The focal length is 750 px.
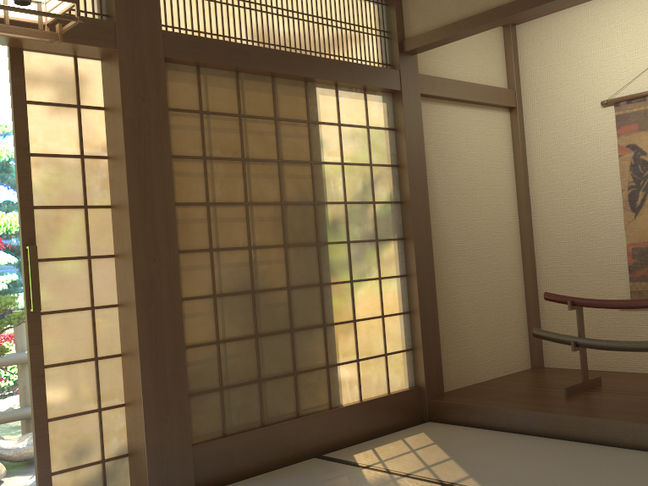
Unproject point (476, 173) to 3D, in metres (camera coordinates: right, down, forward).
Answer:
(1.16, -0.52, 5.66)

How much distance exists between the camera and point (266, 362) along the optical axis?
4.27m

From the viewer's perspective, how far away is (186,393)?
3821mm

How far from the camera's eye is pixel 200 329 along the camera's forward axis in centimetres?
401

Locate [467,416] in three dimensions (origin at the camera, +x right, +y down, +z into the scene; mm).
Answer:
(917, 1112, 4771)

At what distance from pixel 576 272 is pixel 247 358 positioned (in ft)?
9.30

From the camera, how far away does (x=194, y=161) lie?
4.05m

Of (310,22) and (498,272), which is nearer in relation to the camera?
(310,22)

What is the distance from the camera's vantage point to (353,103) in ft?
16.0

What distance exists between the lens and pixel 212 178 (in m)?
4.12

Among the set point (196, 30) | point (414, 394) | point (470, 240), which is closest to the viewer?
point (196, 30)

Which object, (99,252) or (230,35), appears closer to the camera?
(99,252)

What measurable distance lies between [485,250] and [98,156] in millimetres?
3036

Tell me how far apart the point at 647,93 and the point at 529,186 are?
117 cm

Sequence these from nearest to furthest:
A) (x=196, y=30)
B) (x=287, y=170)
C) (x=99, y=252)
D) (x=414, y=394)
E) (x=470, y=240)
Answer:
1. (x=99, y=252)
2. (x=196, y=30)
3. (x=287, y=170)
4. (x=414, y=394)
5. (x=470, y=240)

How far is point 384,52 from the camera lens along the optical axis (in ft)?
16.7

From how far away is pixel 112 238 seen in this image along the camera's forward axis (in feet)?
12.6

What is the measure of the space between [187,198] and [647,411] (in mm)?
2804

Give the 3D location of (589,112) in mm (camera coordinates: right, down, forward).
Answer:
(1992, -982, 5561)

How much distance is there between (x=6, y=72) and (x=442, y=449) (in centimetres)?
779

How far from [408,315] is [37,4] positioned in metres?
3.48

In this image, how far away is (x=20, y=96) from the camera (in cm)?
357
